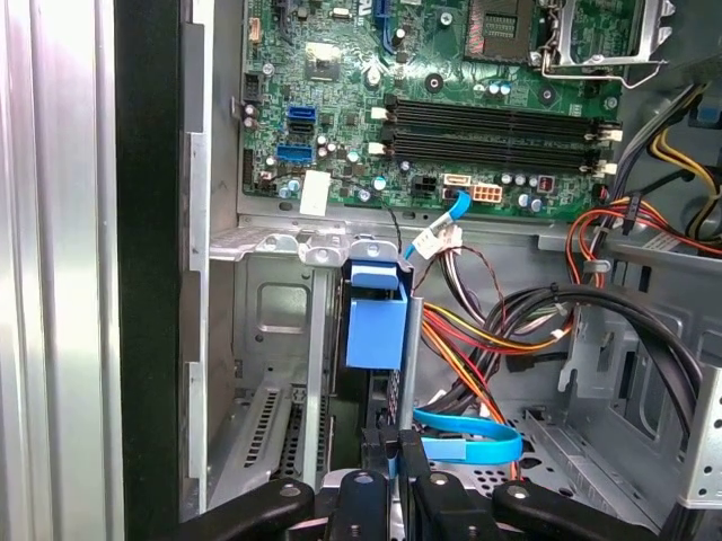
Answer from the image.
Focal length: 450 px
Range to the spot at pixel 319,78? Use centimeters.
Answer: 28.1
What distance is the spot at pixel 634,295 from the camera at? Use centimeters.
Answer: 26.8
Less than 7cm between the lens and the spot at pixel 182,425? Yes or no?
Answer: No
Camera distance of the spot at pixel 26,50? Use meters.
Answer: 0.285
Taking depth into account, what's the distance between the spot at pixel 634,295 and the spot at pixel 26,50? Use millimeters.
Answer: 413
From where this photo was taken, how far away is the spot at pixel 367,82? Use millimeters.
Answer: 283
